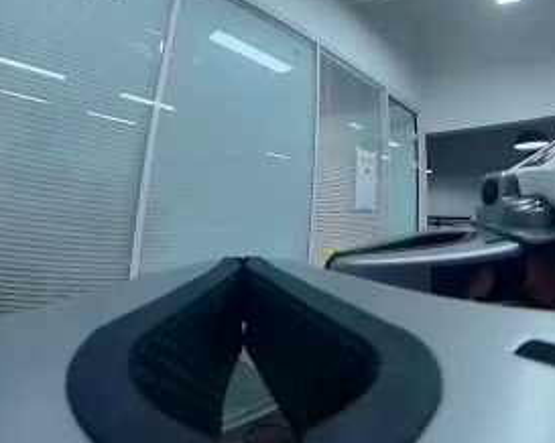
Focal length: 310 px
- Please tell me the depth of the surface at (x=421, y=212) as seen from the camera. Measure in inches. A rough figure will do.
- Roughly 132 in from the viewpoint.
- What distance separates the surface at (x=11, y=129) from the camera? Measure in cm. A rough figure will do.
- Maybe 76 cm.
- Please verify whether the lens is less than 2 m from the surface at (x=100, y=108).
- yes
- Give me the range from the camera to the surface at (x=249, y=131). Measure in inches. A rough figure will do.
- Its depth is about 58 in.
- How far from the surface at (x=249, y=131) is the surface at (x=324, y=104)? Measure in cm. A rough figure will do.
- About 69 cm, straight-line.
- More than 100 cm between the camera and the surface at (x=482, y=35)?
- yes
